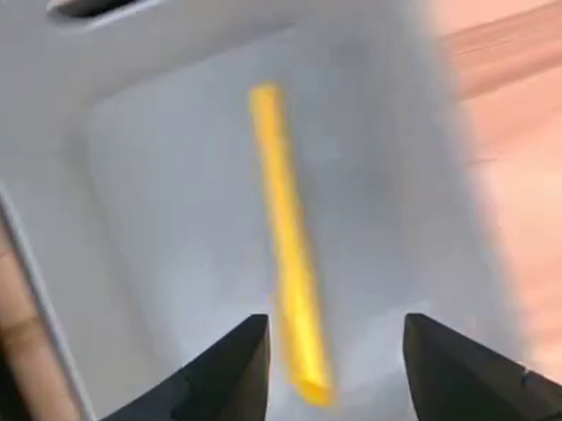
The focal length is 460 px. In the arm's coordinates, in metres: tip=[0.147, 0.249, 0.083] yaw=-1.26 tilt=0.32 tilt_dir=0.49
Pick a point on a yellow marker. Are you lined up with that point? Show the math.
Yellow marker: at (288, 288)
Where the gripper would land: (335, 297)
Error right in the image ≈ -0.020 m
Error up in the image ≈ 0.003 m
Image right, in the arm's axes = (cos(yaw), sin(yaw)) = (cos(-1.26), sin(-1.26)) = (0.306, -0.952)
Image up, in the arm's axes = (-sin(yaw), cos(yaw)) = (0.952, 0.306)
Move = error right · image right + error up · image up = -0.020 · (0.306, -0.952) + 0.003 · (0.952, 0.306) = (-0.003, 0.020) m
New position = tip + move = (0.147, 0.249) + (-0.003, 0.020) = (0.144, 0.269) m
Length of the move = √((-0.003)² + 0.020²) = 0.02022 m
Lined up (within 0.02 m)? 0.02022 ≥ 0.02, so no
